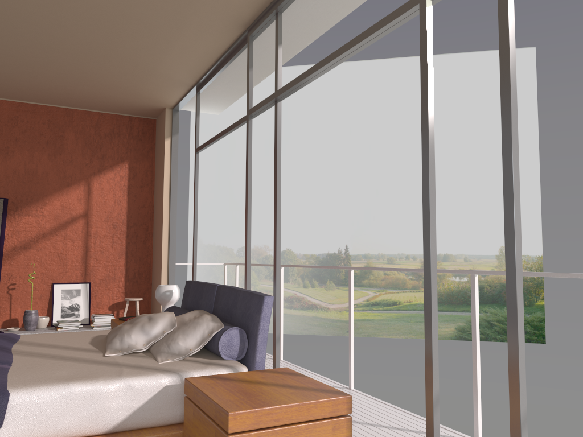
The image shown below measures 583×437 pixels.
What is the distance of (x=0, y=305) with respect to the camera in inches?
246

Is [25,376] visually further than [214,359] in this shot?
No

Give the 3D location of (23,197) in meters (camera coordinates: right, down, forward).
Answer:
(-3.42, -0.27, 6.44)

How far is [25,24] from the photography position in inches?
172

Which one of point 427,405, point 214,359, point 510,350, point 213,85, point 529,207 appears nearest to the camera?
point 510,350

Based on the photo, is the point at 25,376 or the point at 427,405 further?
the point at 25,376

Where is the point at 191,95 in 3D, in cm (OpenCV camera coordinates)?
(-123, -150, 618)

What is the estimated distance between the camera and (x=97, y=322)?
20.5ft

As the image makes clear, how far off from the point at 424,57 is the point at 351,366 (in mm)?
2676

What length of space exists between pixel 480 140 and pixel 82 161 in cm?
1910

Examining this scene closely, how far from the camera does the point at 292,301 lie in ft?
76.6

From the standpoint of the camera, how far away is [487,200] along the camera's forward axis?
21849 millimetres

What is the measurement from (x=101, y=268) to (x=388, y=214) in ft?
57.0

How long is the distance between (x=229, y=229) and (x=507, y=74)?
22674 millimetres

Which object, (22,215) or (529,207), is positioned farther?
(529,207)

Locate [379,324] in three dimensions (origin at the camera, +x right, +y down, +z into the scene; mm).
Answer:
(3908, 4693, 22434)

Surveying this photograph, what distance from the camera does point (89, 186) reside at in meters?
6.81

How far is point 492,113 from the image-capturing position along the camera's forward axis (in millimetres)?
22089

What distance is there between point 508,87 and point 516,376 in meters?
1.12

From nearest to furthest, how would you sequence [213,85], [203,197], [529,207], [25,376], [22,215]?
[25,376]
[213,85]
[22,215]
[529,207]
[203,197]

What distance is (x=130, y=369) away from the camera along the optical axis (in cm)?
264

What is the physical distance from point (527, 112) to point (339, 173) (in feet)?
27.9

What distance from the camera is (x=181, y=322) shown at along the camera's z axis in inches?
125
